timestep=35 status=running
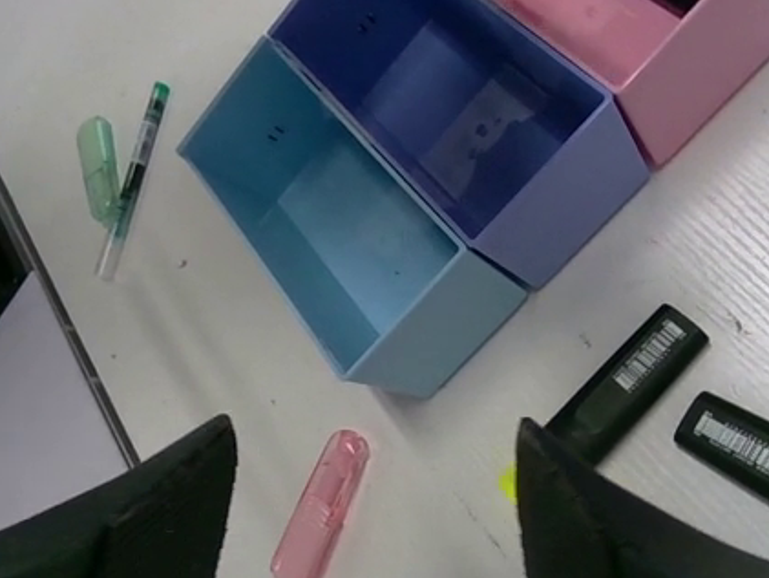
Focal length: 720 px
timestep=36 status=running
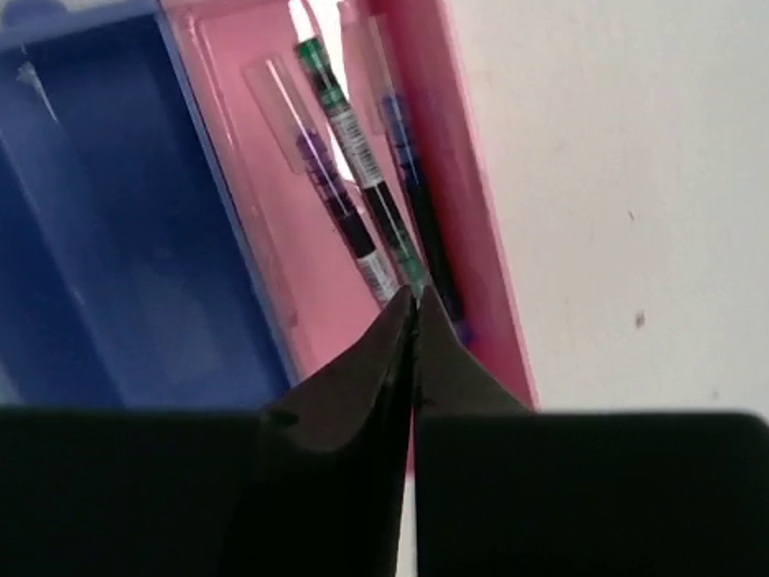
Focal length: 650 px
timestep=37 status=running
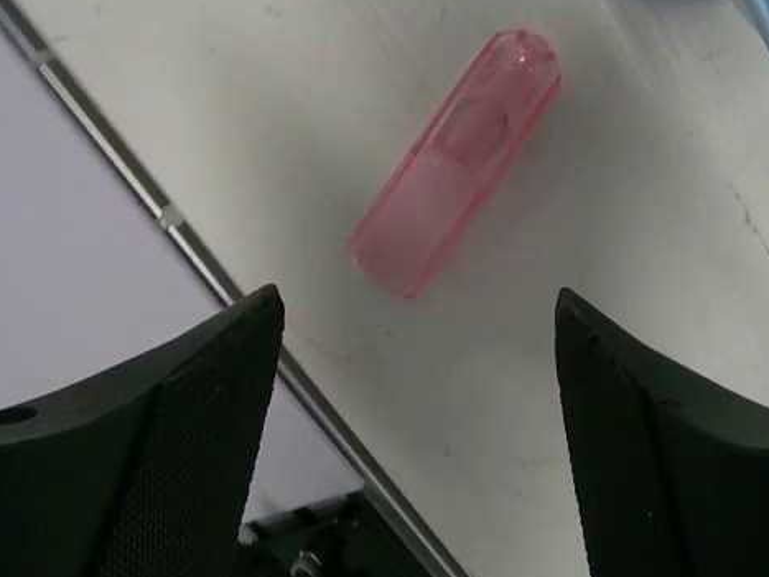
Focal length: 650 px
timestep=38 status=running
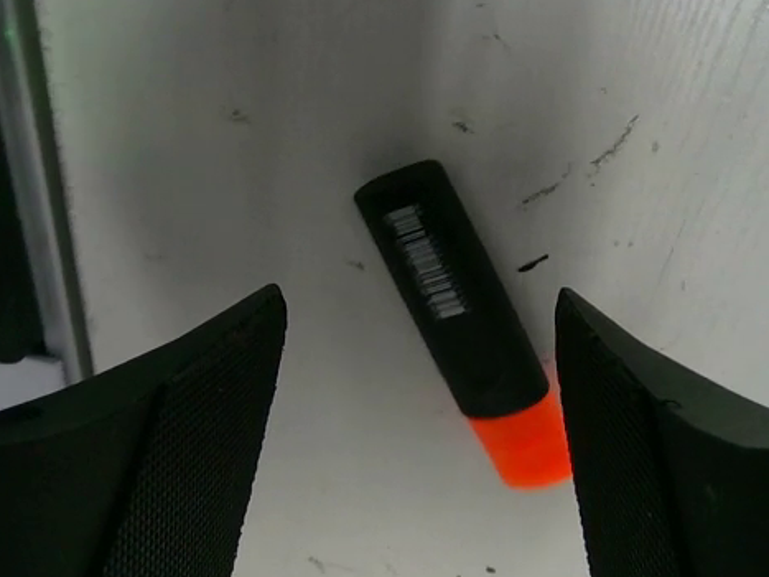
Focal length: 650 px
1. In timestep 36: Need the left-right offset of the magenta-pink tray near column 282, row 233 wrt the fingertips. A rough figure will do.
left 6 cm
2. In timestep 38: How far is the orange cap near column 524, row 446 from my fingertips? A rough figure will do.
6 cm
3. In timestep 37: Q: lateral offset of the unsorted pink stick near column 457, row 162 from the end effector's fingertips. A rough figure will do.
right 1 cm
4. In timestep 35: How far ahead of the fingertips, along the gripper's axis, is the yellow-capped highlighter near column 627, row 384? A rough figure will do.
9 cm
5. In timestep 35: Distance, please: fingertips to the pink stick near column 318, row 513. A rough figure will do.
22 cm
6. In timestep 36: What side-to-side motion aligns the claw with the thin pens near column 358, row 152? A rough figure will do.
left 3 cm
